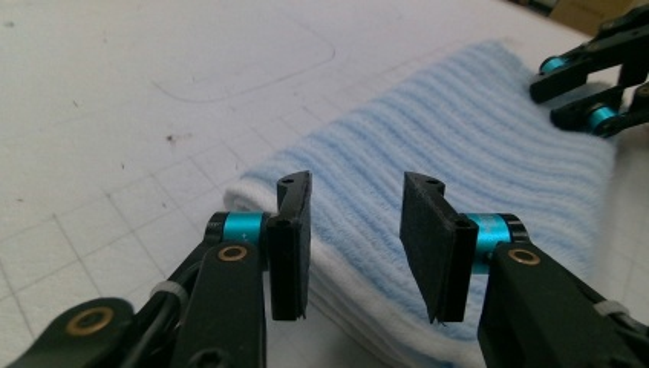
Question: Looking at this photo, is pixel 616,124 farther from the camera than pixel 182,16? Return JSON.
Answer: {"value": false}

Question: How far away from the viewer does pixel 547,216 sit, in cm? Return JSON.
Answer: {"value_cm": 17.4}

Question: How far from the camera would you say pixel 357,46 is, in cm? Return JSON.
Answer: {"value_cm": 29.6}

